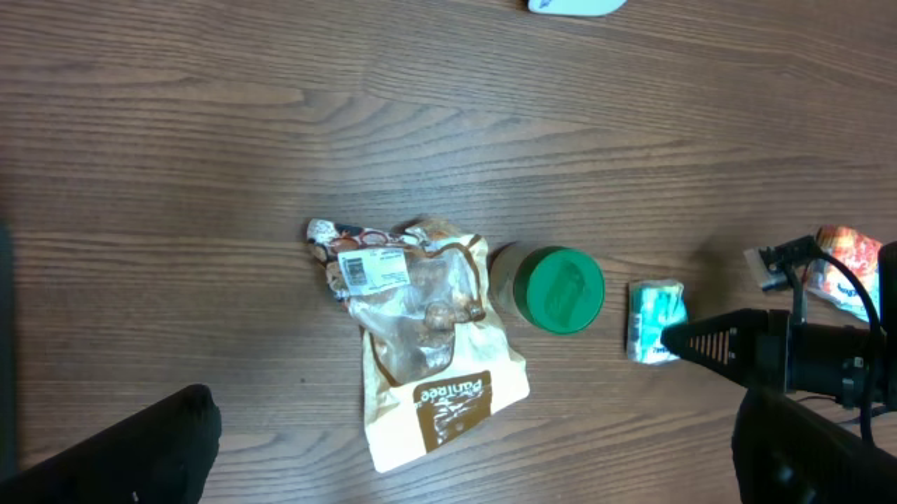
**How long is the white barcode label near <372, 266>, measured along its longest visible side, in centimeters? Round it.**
5 cm

